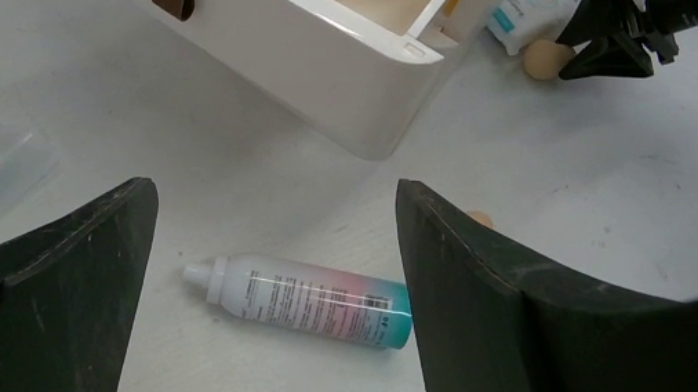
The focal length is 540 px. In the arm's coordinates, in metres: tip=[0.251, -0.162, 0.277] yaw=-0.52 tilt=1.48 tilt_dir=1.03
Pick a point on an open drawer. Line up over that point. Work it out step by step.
Open drawer: pixel (278, 49)
Spot straight below the gripper: (223, 371)
Gap right in the image: about 0.008 m
Gap up in the image: about 0.115 m
Image right, in the arm's axes = (cos(yaw), sin(yaw)) = (cos(-0.52), sin(-0.52)) = (0.868, -0.497)
Image up, in the arm's axes = (-sin(yaw), cos(yaw)) = (0.497, 0.868)
Move = gap right * image right + gap up * image up = 0.008 * (0.868, -0.497) + 0.115 * (0.497, 0.868) = (0.064, 0.096) m
Goal = tip + move = (0.251, -0.162) + (0.064, 0.096) = (0.315, -0.066) m
Length of the move = sqrt(0.064^2 + 0.096^2) = 0.115 m
Lined up before the move (within 0.02 m)? 0.115 >= 0.02, so no
